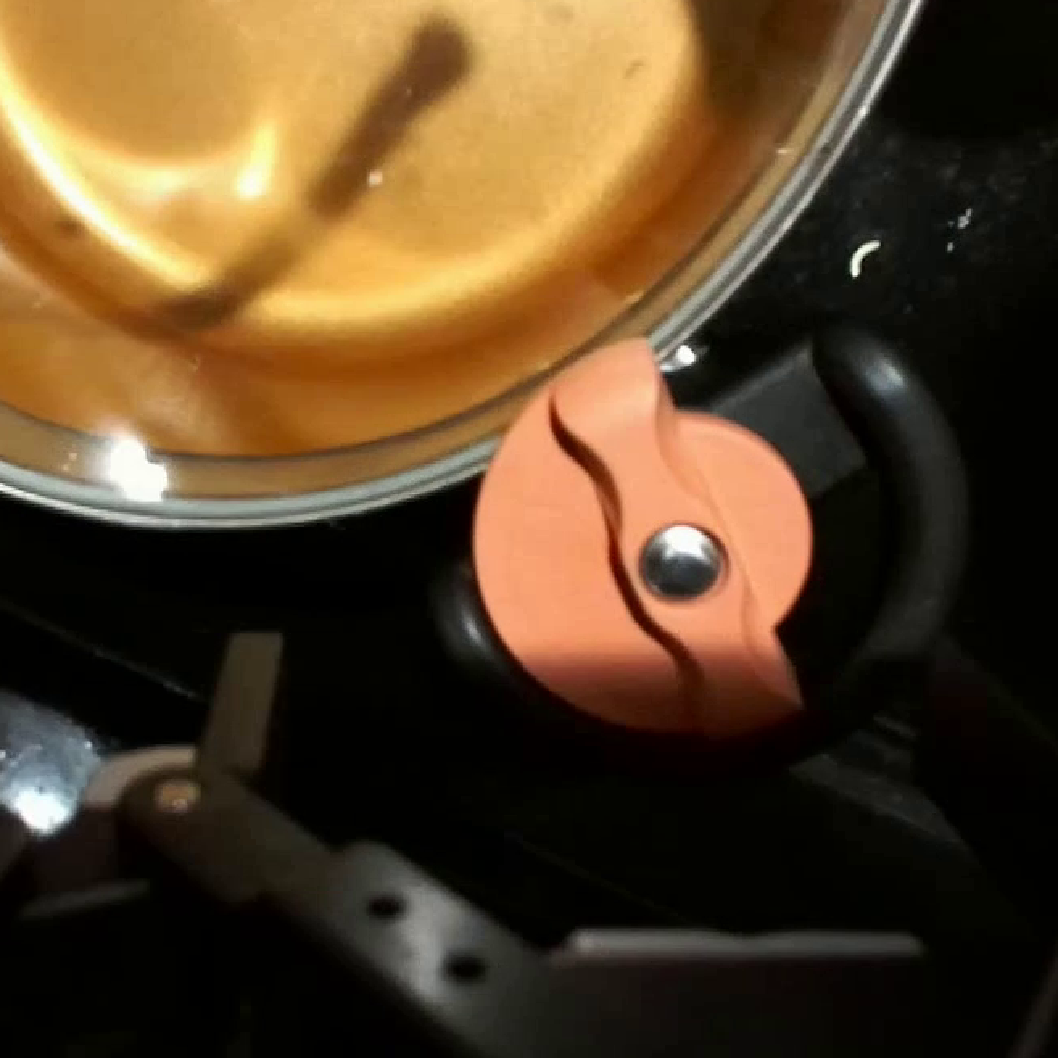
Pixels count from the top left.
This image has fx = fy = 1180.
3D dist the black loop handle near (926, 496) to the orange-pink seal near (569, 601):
0.054 m
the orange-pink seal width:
0.060 m
